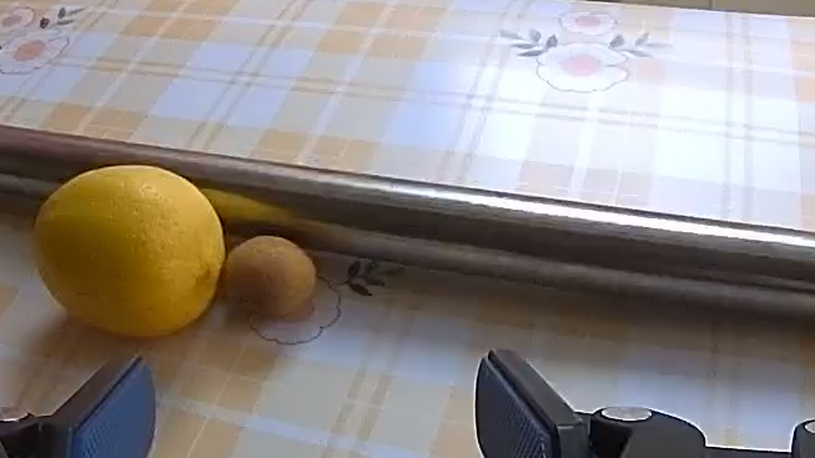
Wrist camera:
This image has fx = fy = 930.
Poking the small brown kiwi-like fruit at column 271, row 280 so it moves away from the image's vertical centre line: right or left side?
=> right
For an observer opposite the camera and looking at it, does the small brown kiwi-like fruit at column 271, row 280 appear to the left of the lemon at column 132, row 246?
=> yes
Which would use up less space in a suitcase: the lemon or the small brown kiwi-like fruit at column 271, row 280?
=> the small brown kiwi-like fruit
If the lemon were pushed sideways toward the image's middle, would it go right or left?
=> right
